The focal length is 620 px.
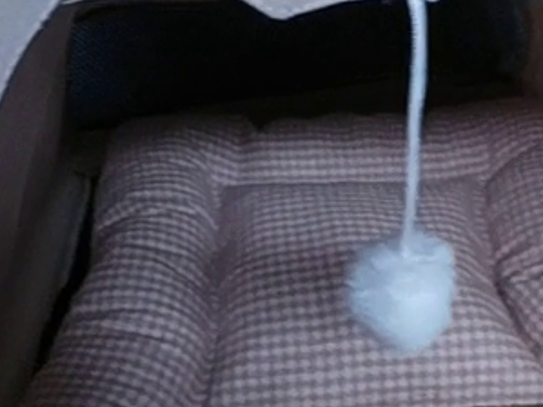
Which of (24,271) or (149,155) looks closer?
(24,271)

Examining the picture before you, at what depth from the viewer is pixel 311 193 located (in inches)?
14.30

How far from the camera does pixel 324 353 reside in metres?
0.28

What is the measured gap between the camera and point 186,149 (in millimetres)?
409

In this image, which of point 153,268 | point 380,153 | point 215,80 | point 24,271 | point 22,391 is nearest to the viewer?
point 22,391

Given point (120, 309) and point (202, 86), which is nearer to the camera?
point (120, 309)

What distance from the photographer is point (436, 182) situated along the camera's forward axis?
37.9 cm

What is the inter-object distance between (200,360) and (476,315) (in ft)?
0.44

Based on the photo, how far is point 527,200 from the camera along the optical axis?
34.5cm

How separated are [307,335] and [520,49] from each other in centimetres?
31.0

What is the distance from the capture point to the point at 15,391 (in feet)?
0.90

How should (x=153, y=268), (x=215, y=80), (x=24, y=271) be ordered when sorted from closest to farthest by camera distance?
(x=153, y=268) < (x=24, y=271) < (x=215, y=80)

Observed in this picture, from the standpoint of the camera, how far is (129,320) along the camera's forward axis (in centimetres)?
29.4

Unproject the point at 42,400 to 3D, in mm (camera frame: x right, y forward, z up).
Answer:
(-99, 252, -89)

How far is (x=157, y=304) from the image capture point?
0.30 meters

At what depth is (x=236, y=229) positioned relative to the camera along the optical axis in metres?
0.36

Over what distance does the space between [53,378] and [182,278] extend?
89 millimetres

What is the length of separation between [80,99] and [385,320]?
34.4 cm

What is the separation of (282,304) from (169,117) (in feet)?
0.65

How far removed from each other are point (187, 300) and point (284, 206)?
0.08 metres

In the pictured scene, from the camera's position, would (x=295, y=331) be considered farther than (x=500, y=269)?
No

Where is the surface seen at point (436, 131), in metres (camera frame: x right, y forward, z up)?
(0.113, 0.409, 0.047)

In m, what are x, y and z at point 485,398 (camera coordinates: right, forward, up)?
(0.101, 0.271, -0.092)
